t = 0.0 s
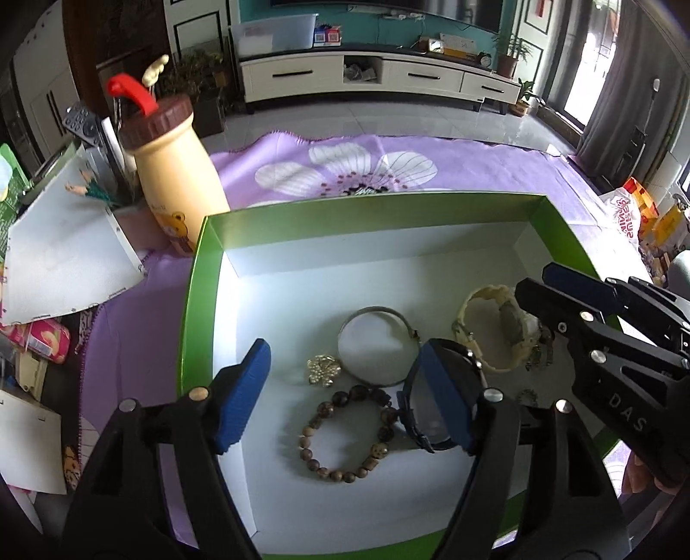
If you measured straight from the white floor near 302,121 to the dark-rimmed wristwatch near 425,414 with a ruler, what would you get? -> 1.540 m.
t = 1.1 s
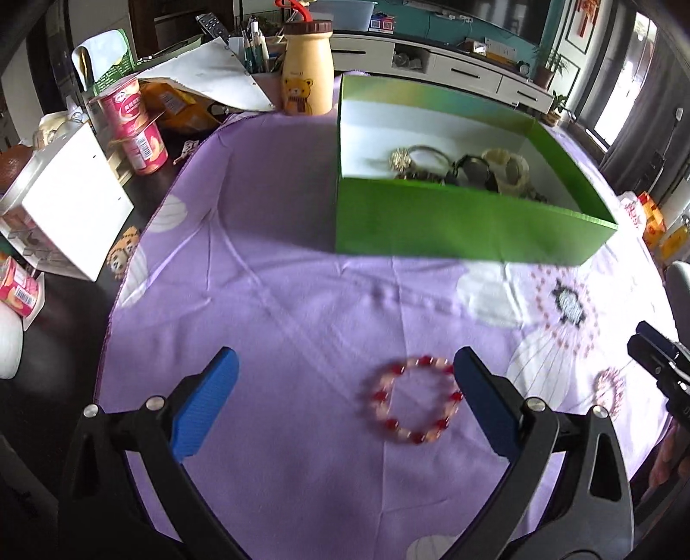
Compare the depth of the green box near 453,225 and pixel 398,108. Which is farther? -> Pixel 398,108.
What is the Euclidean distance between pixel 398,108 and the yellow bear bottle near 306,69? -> 0.126 m.
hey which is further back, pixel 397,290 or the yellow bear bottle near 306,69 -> The yellow bear bottle near 306,69.
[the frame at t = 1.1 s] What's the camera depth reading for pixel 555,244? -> 0.179 m.
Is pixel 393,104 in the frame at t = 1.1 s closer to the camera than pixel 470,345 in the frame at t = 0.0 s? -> No.
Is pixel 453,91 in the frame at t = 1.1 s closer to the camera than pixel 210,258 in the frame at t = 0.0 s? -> No.
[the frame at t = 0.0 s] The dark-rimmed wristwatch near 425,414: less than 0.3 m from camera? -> Yes.
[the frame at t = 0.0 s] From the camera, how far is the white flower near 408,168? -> 0.307 m.
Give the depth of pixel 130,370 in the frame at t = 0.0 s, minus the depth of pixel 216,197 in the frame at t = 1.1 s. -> -0.065 m.
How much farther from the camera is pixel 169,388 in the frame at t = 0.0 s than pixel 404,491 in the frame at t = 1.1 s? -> 0.039 m.
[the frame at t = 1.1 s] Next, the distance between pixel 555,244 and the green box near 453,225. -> 0.117 m.
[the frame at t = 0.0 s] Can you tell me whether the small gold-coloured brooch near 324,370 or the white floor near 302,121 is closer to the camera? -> The small gold-coloured brooch.
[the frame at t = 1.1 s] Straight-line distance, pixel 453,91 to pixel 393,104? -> 0.078 m.
